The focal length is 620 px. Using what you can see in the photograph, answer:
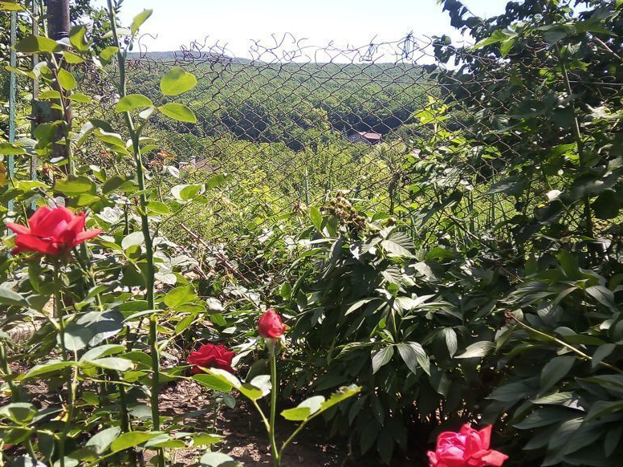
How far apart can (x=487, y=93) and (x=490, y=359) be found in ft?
3.41

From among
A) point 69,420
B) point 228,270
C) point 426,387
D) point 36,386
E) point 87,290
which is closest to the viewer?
point 69,420

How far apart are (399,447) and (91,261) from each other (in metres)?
1.14

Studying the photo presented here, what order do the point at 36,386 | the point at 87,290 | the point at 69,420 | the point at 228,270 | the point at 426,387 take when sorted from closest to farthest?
the point at 69,420, the point at 87,290, the point at 426,387, the point at 36,386, the point at 228,270

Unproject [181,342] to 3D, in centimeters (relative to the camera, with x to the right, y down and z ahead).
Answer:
(-57, 48, 274)

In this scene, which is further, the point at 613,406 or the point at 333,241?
the point at 333,241

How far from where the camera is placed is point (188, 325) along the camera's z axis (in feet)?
4.30

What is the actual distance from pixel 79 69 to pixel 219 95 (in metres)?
0.90

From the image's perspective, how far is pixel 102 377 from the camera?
1510 millimetres

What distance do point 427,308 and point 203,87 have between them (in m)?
2.14

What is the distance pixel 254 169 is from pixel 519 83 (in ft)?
5.78

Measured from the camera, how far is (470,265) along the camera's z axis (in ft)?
6.32

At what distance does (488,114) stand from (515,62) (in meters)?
0.23

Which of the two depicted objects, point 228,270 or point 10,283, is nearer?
point 10,283

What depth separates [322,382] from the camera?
6.18 ft

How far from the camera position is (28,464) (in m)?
1.12

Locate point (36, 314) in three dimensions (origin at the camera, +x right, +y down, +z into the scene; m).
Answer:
(-0.75, 0.22, 1.72)

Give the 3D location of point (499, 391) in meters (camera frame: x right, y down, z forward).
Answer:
(0.46, 0.38, 1.49)

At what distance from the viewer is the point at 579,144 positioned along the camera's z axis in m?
1.82

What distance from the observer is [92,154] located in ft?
11.2

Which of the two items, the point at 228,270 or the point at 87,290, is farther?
the point at 228,270

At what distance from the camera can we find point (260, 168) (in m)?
3.36

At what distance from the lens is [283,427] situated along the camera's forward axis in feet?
7.36
